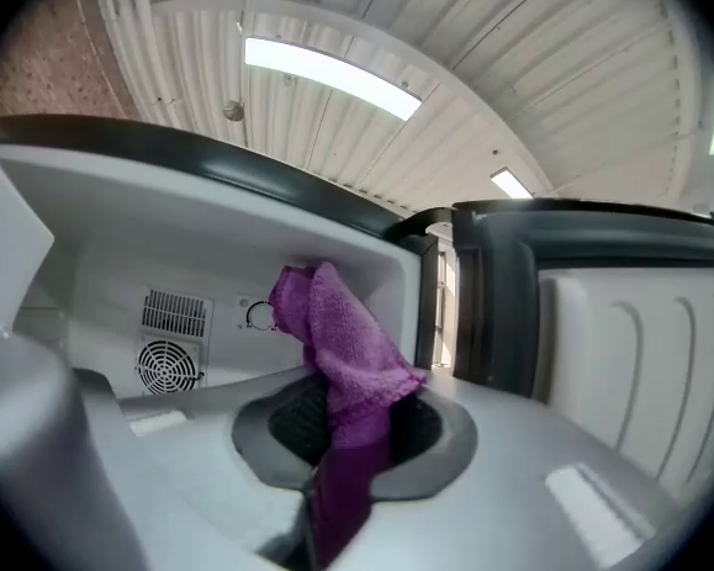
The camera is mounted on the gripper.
Operator: Let me know the depth of the small dial at x=260, y=317.
[A] 14.7cm [B] 23.4cm
Robot: [B] 23.4cm
Operator: how far away is the small dial at x=260, y=317 from the spot at pixel x=375, y=380
[A] 20.4cm [B] 10.8cm
Robot: [A] 20.4cm
Operator: Q: distance between the purple cloth at x=342, y=344 and the spot at pixel x=359, y=167?
[A] 45.8cm [B] 241.9cm [C] 79.7cm [D] 138.9cm
Robot: [B] 241.9cm
Operator: Depth reading at the purple cloth at x=342, y=344?
[A] 9.1cm [B] 5.0cm [C] 16.5cm
Robot: [A] 9.1cm
Operator: Estimate the camera's range to the spot at pixel x=454, y=197.
[A] 231.4cm [B] 65.5cm [C] 434.8cm [D] 123.1cm
Robot: [A] 231.4cm
